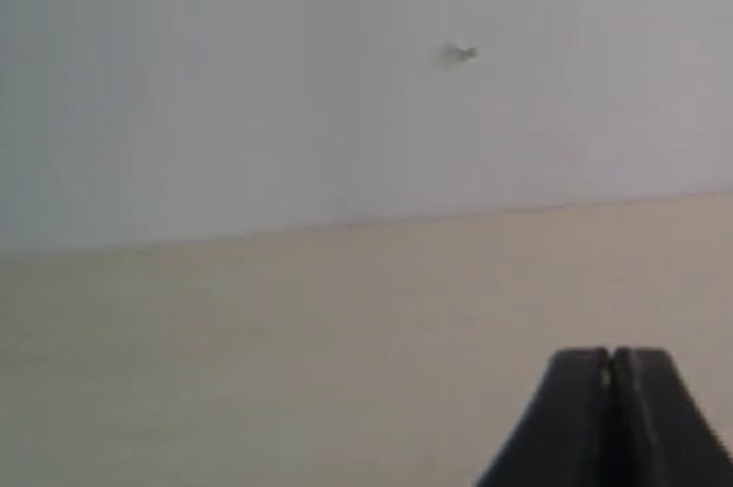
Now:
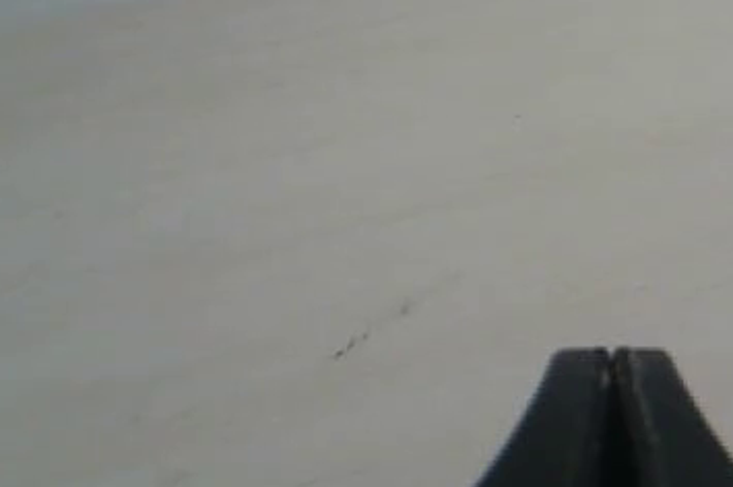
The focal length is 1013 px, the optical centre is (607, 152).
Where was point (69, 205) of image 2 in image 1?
out of view
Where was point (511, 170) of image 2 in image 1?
[386, 485]
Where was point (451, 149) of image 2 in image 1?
[328, 457]
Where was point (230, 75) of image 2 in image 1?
[109, 354]
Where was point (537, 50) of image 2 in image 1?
[426, 356]
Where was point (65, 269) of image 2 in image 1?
out of view
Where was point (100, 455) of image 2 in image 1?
out of view
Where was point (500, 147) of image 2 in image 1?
[378, 459]
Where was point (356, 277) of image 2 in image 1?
out of view
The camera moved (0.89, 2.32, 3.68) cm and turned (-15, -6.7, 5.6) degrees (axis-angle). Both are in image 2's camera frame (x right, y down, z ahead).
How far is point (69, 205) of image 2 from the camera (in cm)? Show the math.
In image 1: out of view, so can't triangulate
Estimated depth: about 47.1 cm
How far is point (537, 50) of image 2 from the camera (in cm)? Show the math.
In image 1: (426, 356)
Lens distortion: small
Corrected for the turn = (426, 356) rotated by (15, 6.7, -5.6) degrees = (556, 98)
Shift in y = 98 - 50 = 48 px
Pixels from centre = 98 - 152 = -54 px
Depth = (focal length * move down - pixels from centre * move ahead) / shift = (1013 * 2.32 - (-54) * 3.68) / 48 = (2350.16 - (-198.72)) / 48 = 2548.88 / 48 = 53.1 cm
